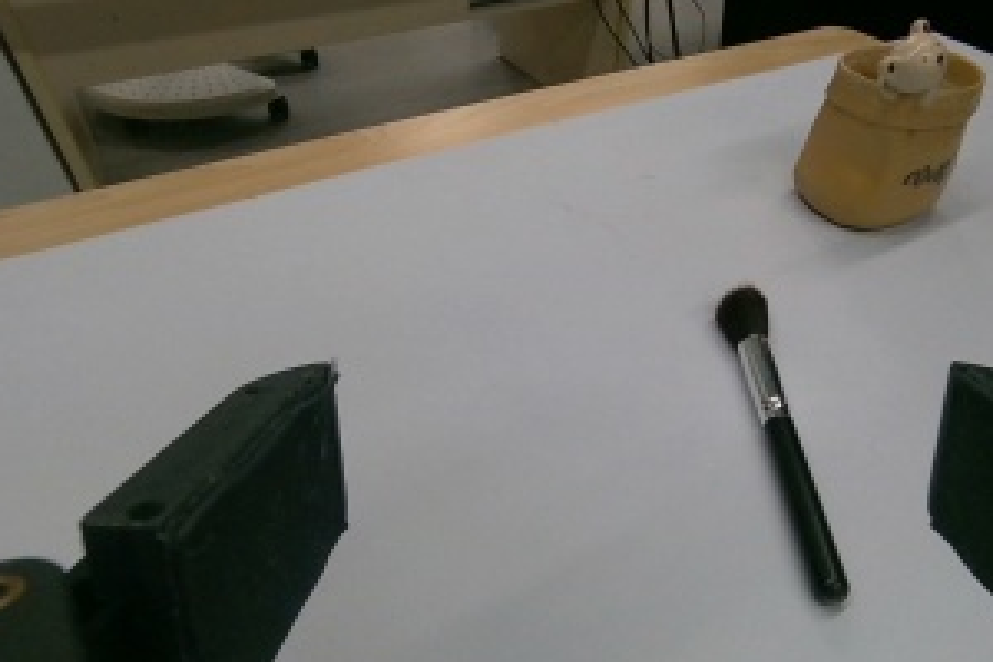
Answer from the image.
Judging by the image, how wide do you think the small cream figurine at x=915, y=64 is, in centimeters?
2.7 cm
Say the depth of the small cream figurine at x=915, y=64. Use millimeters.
330 mm
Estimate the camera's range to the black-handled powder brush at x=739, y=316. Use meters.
0.319 m
